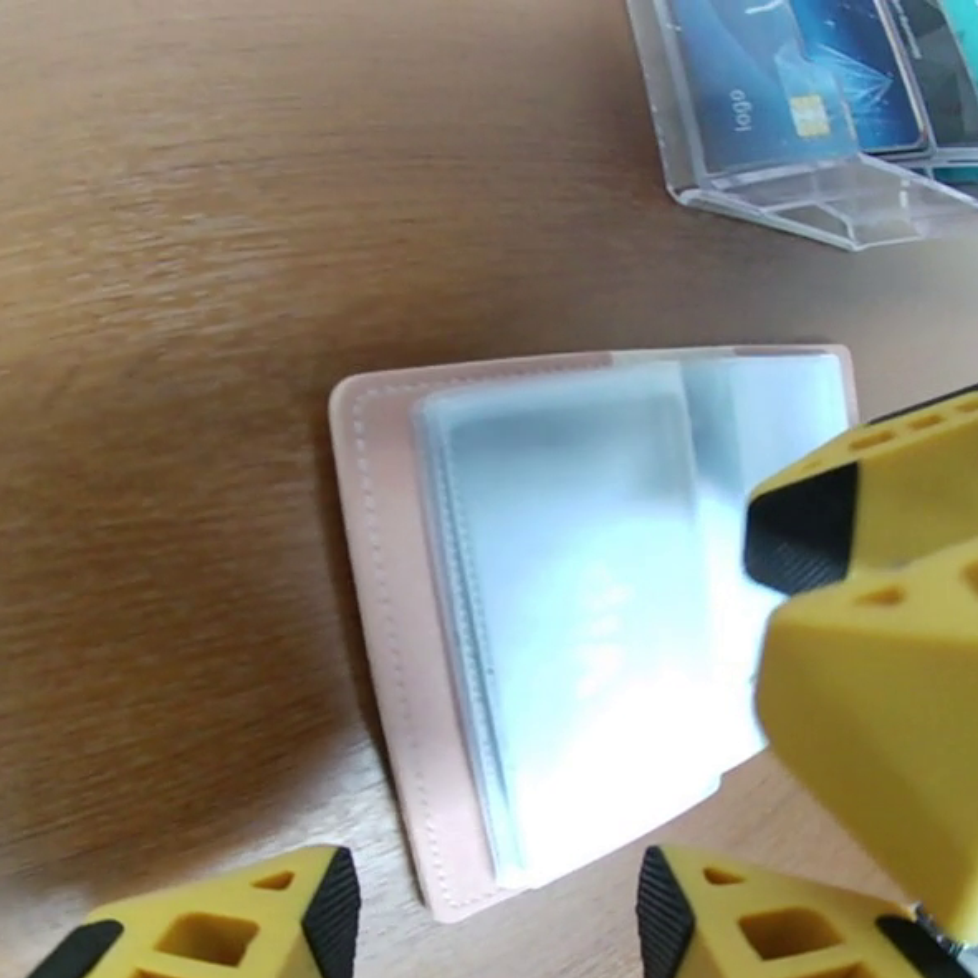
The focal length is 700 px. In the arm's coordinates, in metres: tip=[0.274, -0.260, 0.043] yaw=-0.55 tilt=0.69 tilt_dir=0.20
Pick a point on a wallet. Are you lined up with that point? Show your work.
Wallet: pixel (565, 616)
Spot straight below the gripper: (426, 786)
Offset right in the picture ≈ 0.027 m
Offset up in the picture ≈ 0.029 m
Picture right, in the arm's axes = (cos(yaw), sin(yaw)) = (cos(-0.55), sin(-0.55)) = (0.853, -0.523)
Picture up, in the arm's axes = (-sin(yaw), cos(yaw)) = (0.523, 0.853)
Move = offset right * picture right + offset up * picture up = 0.027 * (0.853, -0.523) + 0.029 * (0.523, 0.853) = (0.038, 0.011) m
New position = tip + move = (0.274, -0.260) + (0.038, 0.011) = (0.312, -0.249) m
Length of the move = sqrt(0.038^2 + 0.011^2) = 0.040 m
Lined up (within 0.02 m)? 0.040 >= 0.02, so no
